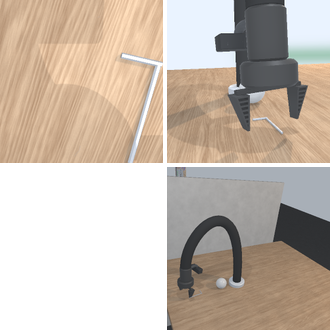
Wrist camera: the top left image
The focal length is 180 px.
Let me check the distance from the hex key at 148,98 to the surface at 130,46. (in centimetres)
3.4 cm
Depth of the hex key at 148,98 from the viewer (centimetres)?
11.2 cm
depth from camera for the surface at 137,144
(in centimetres)
11.6 cm
How far away does the surface at 125,146 sit from the point where this was shot (centimetres)?
11.9 cm
please estimate depth for the surface at 108,27
(in centimetres)
11.2 cm
Is the surface at 6,23 less than 22 cm out from the lens?
Yes
